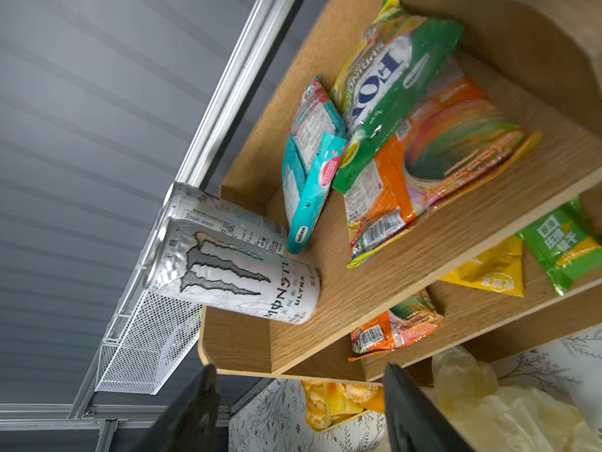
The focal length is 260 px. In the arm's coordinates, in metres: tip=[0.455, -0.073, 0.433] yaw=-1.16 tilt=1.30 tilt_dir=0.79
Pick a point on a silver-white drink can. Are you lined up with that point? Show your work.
Silver-white drink can: pixel (210, 269)
Spot straight below the gripper: (586, 418)
Offset right in the picture ≈ -0.095 m
Offset up in the picture ≈ 0.080 m
Picture right, in the arm's axes = (cos(yaw), sin(yaw)) = (cos(-1.16), sin(-1.16)) = (0.399, -0.917)
Picture up, in the arm's axes = (-sin(yaw), cos(yaw)) = (0.917, 0.399)
Move = offset right · picture right + offset up · picture up = -0.095 · (0.399, -0.917) + 0.080 · (0.917, 0.399) = (0.035, 0.119) m
Target = tip + move = (0.455, -0.073) + (0.035, 0.119) = (0.490, 0.046) m
Length of the move = √(0.035² + 0.119²) = 0.124 m
Lined up (within 0.02 m)? 0.124 ≥ 0.02, so no
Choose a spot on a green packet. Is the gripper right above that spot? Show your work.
Green packet: pixel (567, 250)
Spot straight below the gripper: (586, 418)
Offset right in the picture ≈ 0.073 m (measured parallel to the ground, though from here the point appears left of the landing spot)
Offset up in the picture ≈ 0.101 m
Picture right, in the arm's axes = (cos(yaw), sin(yaw)) = (cos(-1.16), sin(-1.16)) = (0.399, -0.917)
Picture up, in the arm's axes = (-sin(yaw), cos(yaw)) = (0.917, 0.399)
Move = offset right · picture right + offset up · picture up = 0.073 · (0.399, -0.917) + 0.101 · (0.917, 0.399) = (0.122, -0.027) m
Target = tip + move = (0.455, -0.073) + (0.122, -0.027) = (0.577, -0.100) m
Length of the move = √(0.122² + (-0.027)²) = 0.125 m
Lined up (within 0.02 m)? 0.125 ≥ 0.02, so no
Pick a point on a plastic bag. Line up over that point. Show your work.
Plastic bag: pixel (523, 429)
Spot straight below the gripper: (586, 418)
Offset right in the picture ≈ -0.037 m
Offset up in the picture ≈ -0.010 m
Picture right, in the arm's axes = (cos(yaw), sin(yaw)) = (cos(-1.16), sin(-1.16)) = (0.399, -0.917)
Picture up, in the arm's axes = (-sin(yaw), cos(yaw)) = (0.917, 0.399)
Move = offset right · picture right + offset up · picture up = -0.037 · (0.399, -0.917) + (-0.010) · (0.917, 0.399) = (-0.024, 0.030) m
Target = tip + move = (0.455, -0.073) + (-0.024, 0.030) = (0.431, -0.043) m
Length of the move = √((-0.024)² + 0.030²) = 0.038 m
Lined up to begin with (within 0.02 m)? 0.038 ≥ 0.02, so no
